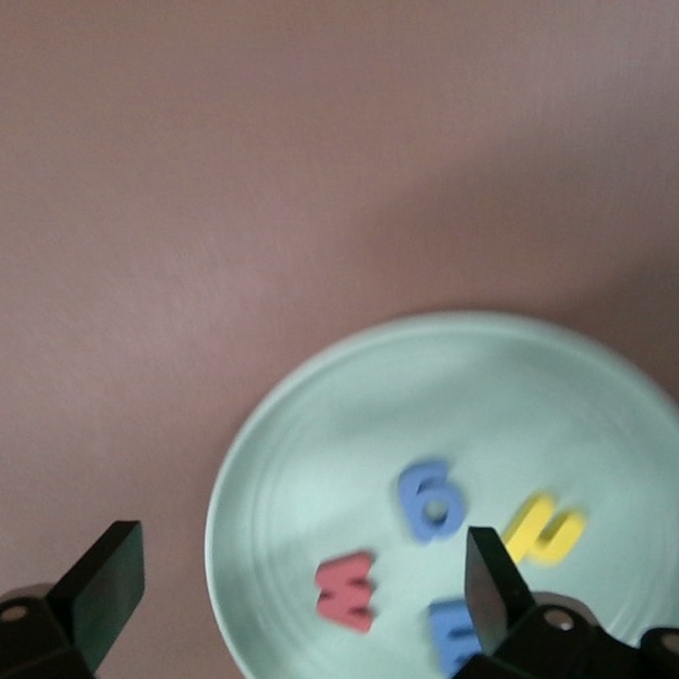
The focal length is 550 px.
- Any pale mint-green plate in view? Yes or no?
- yes
- What's the gripper-frame vertical offset between the gripper's line and the tape located at (593,185)? It may not be in the frame, in which case answer "None".
- None
